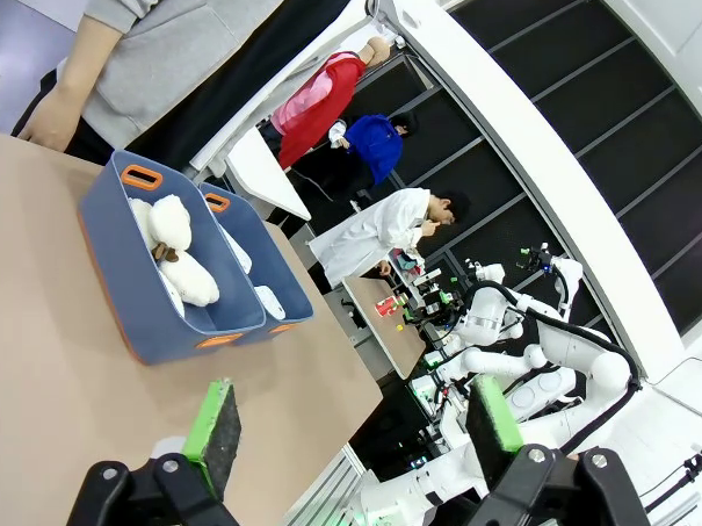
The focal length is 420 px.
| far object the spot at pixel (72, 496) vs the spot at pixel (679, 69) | The spot at pixel (679, 69). |
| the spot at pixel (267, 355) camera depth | 72 centimetres. |
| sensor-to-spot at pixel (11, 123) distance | 163 centimetres. |
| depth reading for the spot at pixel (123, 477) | 8 centimetres. |
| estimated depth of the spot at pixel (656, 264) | 316 centimetres. |
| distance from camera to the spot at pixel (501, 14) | 407 centimetres. |
